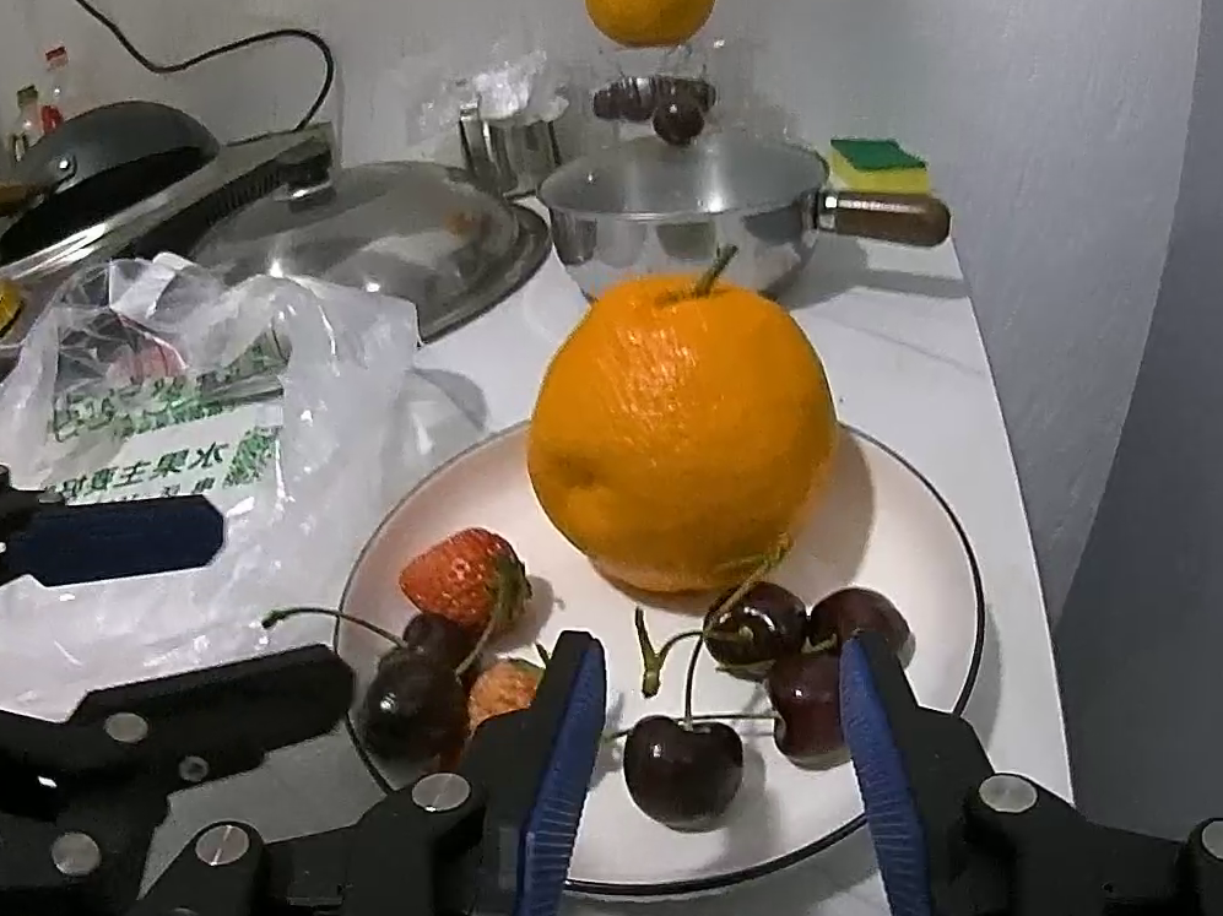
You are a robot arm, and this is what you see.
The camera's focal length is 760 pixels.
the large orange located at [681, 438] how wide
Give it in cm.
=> Maybe 8.3 centimeters.
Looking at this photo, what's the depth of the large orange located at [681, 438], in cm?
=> Looks like 19.0 centimeters.
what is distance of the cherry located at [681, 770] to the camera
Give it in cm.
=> About 16.3 centimeters from the camera.
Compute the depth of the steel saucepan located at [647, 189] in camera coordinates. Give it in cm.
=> The depth is 43.1 centimeters.
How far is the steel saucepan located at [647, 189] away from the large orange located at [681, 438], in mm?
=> Looks like 288 millimeters.
